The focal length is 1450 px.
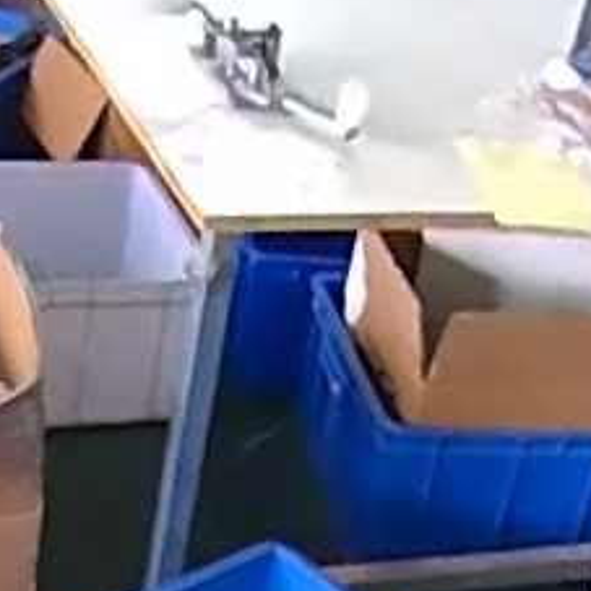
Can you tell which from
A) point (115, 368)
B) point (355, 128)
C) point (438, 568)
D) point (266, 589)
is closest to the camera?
point (355, 128)

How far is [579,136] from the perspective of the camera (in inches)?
59.17

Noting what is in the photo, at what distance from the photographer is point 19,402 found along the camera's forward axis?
1.305 metres

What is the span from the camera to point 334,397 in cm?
185.8

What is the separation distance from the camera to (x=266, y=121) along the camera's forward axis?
1380 mm

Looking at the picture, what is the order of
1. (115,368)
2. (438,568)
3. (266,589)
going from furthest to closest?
(115,368) → (438,568) → (266,589)

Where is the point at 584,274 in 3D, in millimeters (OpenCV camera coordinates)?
(354, -25, 1817)

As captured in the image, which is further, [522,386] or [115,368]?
[115,368]

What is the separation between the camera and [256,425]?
205.0 cm

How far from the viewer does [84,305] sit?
2014 mm

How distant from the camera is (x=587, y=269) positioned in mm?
1816

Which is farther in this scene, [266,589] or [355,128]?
[266,589]

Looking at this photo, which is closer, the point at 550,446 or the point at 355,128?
the point at 355,128

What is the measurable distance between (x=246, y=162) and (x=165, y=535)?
1.390 feet

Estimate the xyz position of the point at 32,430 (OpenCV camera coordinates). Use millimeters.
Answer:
(-242, 125, 1324)

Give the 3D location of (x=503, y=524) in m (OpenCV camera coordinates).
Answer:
(0.270, 0.298, 1.908)

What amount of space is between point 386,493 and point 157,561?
439mm

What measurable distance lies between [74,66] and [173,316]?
0.616 meters

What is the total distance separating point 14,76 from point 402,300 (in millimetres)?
976

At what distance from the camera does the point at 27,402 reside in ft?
4.314

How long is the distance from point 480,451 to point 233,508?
32.0cm

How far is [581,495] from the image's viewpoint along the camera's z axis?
1.900 m

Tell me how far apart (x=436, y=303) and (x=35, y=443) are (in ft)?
2.690
